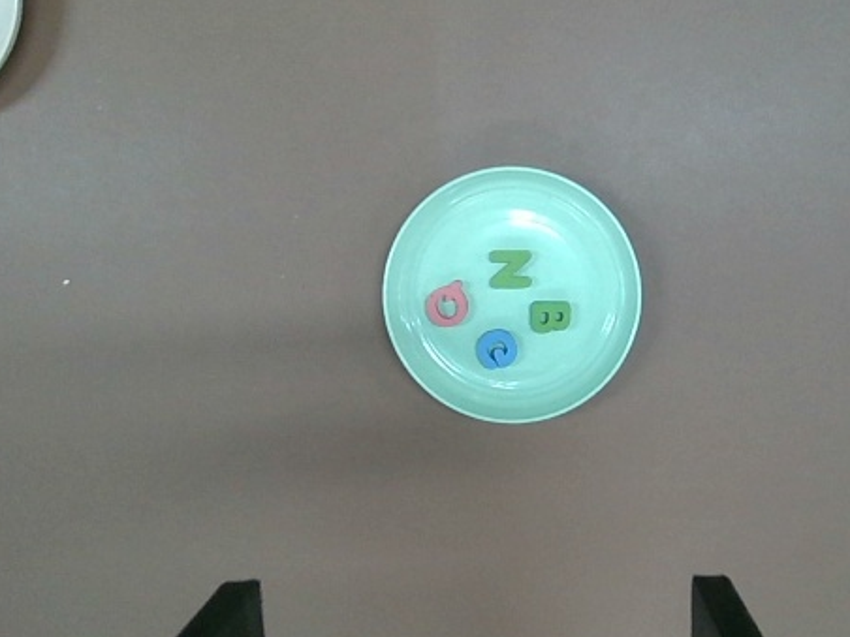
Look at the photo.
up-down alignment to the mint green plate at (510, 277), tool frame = Up 5 cm.
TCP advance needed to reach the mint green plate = 42 cm.
